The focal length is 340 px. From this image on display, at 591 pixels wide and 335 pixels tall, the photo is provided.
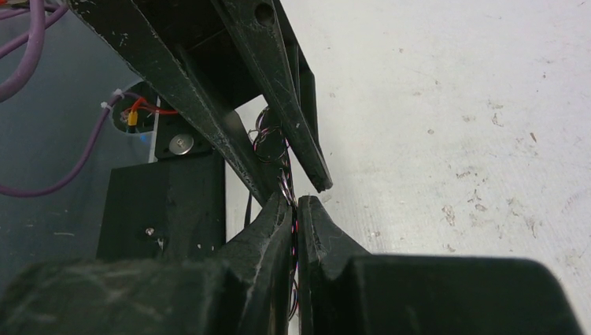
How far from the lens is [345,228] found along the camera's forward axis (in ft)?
1.127

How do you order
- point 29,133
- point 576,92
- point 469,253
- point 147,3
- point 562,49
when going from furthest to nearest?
point 29,133, point 562,49, point 576,92, point 469,253, point 147,3

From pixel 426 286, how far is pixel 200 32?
156 millimetres

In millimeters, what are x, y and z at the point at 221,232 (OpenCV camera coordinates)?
(-77, 68, 359)

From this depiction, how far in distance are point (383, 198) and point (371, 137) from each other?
77 mm

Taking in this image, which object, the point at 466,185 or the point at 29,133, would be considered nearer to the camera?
the point at 466,185

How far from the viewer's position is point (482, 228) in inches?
12.88

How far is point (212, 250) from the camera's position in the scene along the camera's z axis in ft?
1.146

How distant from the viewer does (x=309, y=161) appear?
0.152 m

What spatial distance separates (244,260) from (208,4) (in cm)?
12.0

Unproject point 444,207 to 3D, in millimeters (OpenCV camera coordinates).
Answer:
(150, 40, 342)

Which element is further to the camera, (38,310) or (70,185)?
(70,185)

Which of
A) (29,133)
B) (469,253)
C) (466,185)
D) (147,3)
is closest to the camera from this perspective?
(147,3)

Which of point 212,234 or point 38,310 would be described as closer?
point 38,310

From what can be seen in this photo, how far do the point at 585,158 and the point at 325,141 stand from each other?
0.276 m

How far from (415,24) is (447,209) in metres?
0.285

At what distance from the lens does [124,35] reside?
0.437ft

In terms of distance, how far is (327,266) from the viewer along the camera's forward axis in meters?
0.071

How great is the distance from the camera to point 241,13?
13.7cm

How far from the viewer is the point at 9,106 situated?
485 millimetres

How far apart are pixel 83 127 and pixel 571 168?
0.578 meters

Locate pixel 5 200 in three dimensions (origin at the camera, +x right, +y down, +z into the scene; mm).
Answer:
(-345, 39, 407)

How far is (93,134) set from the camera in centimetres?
43.5
